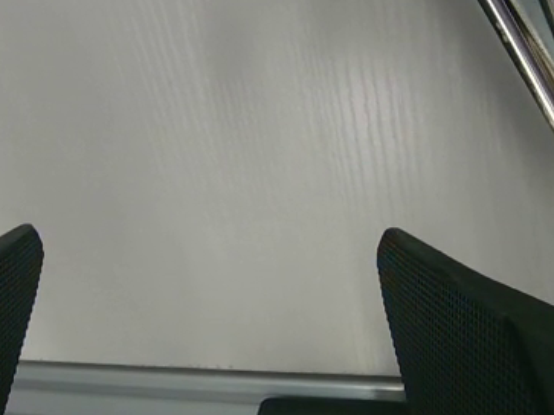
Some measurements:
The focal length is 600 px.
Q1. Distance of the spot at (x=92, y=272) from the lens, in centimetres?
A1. Estimated at 31.2 cm.

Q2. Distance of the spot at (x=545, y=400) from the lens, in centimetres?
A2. Estimated at 8.1 cm.

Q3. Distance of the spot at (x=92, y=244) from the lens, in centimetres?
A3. Estimated at 30.3 cm.

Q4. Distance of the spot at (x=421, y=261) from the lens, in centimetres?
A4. Estimated at 12.4 cm.

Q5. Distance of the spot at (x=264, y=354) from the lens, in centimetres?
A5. Estimated at 31.2 cm.

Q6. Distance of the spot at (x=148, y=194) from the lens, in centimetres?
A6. Estimated at 28.0 cm.

